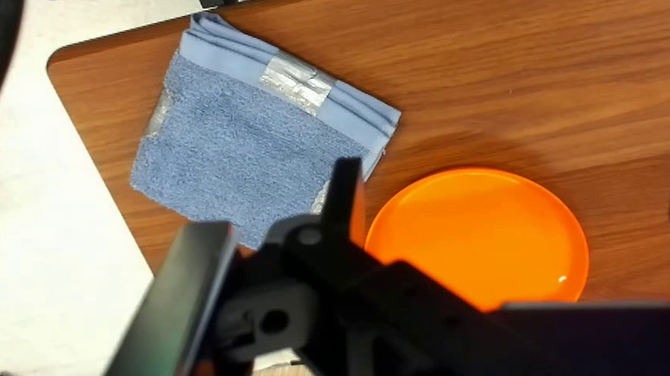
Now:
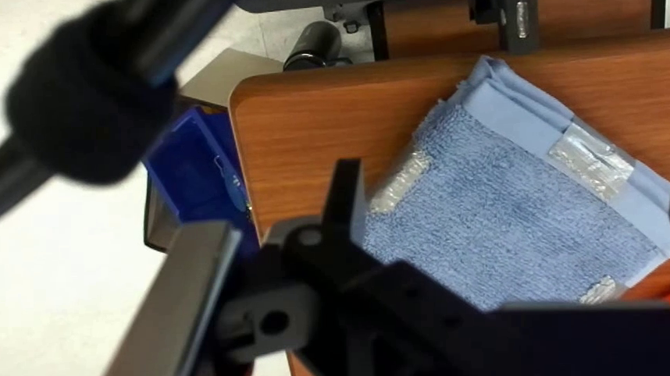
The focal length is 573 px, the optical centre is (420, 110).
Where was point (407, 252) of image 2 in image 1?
[178, 165]
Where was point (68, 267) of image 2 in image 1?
[107, 231]
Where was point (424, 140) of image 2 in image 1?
[165, 80]
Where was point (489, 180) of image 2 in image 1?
[220, 106]
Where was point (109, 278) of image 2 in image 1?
hidden
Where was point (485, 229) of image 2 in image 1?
[228, 144]
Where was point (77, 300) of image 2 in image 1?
[119, 258]
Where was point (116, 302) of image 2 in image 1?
hidden
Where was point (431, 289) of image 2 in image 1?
on the gripper
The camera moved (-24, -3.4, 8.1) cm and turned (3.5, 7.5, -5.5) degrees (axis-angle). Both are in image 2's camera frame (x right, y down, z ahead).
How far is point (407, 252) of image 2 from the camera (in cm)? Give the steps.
In image 1: (178, 165)
Lens distortion: small
Corrected for the turn = (178, 165) rotated by (-3.5, -7.5, 5.5) degrees = (76, 176)
Shift in x = 76 - 407 = -331 px
Pixels from centre = 76 - 420 = -344 px
Depth = (focal length * move right - pixels from centre * move ahead) / shift = (573 * (-24) - (-344) * 8.1) / (-331) = (-13752 - (-2786.4)) / (-331) = -10965.6 / (-331) = 33.1 cm
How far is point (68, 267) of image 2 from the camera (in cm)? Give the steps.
In image 1: (107, 231)
Lens distortion: small
Corrected for the turn = (107, 231) rotated by (-3.5, -7.5, 5.5) degrees = (-17, 243)
Shift in x = -17 - 68 = -85 px
Pixels from centre = -17 - 420 = -437 px
Depth = (focal length * move right - pixels from centre * move ahead) / shift = (573 * (-24) - (-437) * 8.1) / (-85) = (-13752 - (-3539.7)) / (-85) = -10212.3 / (-85) = 120.1 cm
